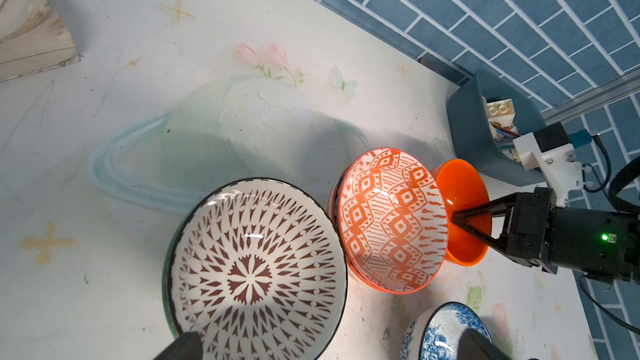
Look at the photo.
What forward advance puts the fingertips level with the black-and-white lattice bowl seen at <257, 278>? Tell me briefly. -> Estimated 0.089 m.
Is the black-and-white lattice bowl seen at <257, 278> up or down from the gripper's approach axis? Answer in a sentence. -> Shift down.
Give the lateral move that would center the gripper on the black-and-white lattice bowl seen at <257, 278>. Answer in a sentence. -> That's 0.054 m to the left.
